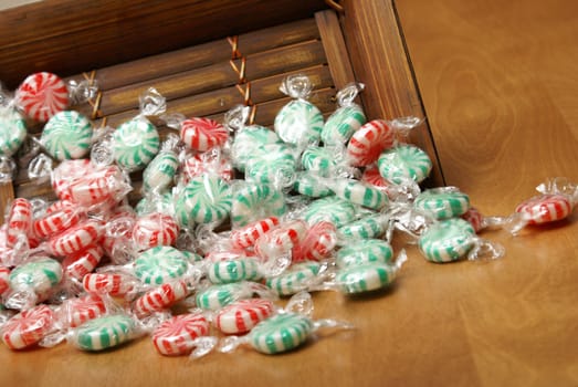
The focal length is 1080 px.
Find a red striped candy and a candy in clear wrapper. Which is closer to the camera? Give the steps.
Red striped candy: pixel (243, 315), depth ≈ 43.5 cm
Candy in clear wrapper: pixel (298, 113), depth ≈ 55.1 cm
Depths: 43.5 < 55.1
Closer: red striped candy
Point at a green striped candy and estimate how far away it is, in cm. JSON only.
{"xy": [365, 278], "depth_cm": 44.0}
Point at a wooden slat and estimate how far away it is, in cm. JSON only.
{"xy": [203, 54], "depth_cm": 58.1}
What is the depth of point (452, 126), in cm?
57.5
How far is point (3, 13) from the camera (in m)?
0.561
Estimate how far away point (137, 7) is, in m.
0.558
